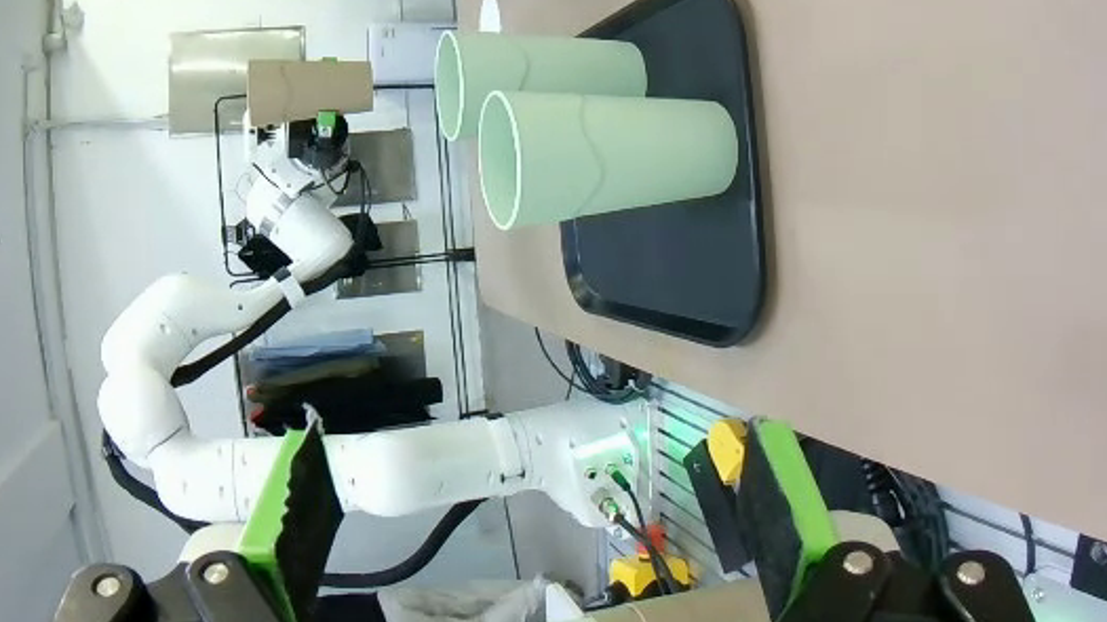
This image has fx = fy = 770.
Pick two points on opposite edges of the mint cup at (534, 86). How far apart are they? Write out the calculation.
True size ≈ 17.1 cm
Edges: (435, 86), (646, 86)
Size in pixels = 646 - 435 = 211 px
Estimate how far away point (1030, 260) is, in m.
0.28
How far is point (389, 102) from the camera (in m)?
4.25
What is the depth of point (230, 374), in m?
4.06
